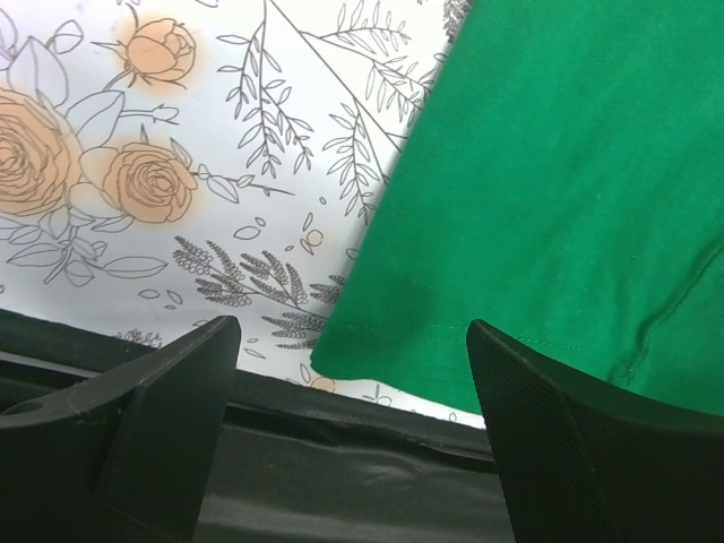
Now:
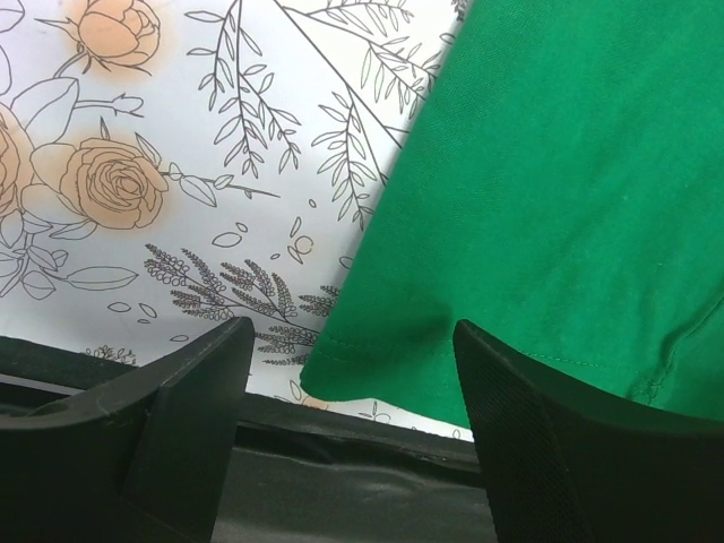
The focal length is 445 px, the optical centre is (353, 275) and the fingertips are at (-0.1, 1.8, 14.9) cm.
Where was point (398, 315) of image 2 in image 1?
[399, 301]
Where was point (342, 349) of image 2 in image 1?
[349, 331]
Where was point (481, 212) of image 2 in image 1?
[471, 208]
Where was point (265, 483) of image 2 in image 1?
[275, 464]
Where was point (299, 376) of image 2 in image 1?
[309, 358]
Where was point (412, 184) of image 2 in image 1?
[410, 183]
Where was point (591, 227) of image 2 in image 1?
[569, 223]
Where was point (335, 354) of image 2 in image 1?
[342, 336]
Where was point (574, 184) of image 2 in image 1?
[552, 184]
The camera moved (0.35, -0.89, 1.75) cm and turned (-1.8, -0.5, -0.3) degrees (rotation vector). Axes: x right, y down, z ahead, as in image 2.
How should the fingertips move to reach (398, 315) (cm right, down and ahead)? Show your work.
Same point in image 1: (399, 301)
Lens distortion: small
Corrected for the turn = (399, 301) rotated by (1.8, 0.5, 0.3) degrees = (403, 287)
Parallax in y = 287 - 315 = -28 px
Pixels from centre = 287 - 275 = 12 px
Depth = (focal length × move down - pixels from centre × move ahead) / parallax = (445 × (-0.89) - 12 × 1.75) / (-28) = (-396.05 - 21) / (-28) = -417.05 / (-28) = 14.9 cm
Right of the camera = (x - centre x) × depth / focal length = (398 - 353) × 14.9 / 445 = 1.5 cm
Down from the camera = (y - centre y) × depth / focal length = (315 - 275) × 14.9 / 445 = 1.3 cm
From the fingertips = (right, down, depth) - fingertips = (1.5, 1.3, 14.9) - (-0.1, 1.8, 14.9) = (1.6, -0.5, 0.0) cm
If I closed now, would that point be between the fingertips? yes
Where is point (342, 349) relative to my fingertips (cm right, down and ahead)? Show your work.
Same point in image 1: (349, 331)
Lens distortion: small
Corrected for the turn = (349, 331) rotated by (1.8, 0.5, 0.3) degrees = (353, 317)
Parallax in y = 317 - 349 = -32 px
Pixels from centre = 317 - 275 = 42 px
Depth = (focal length × move down - pixels from centre × move ahead) / parallax = (445 × (-0.89) - 42 × 1.75) / (-32) = (-396.05 - 73.5) / (-32) = -469.55 / (-32) = 14.7 cm
Right of the camera = (x - centre x) × depth / focal length = (342 - 353) × 14.7 / 445 = -0.4 cm
Down from the camera = (y - centre y) × depth / focal length = (349 - 275) × 14.7 / 445 = 2.4 cm
From the fingertips = (right, down, depth) - fingertips = (-0.4, 2.4, 14.7) - (-0.1, 1.8, 14.9) = (-0.3, 0.6, -0.2) cm
If I closed now, would that point be between the fingertips? yes
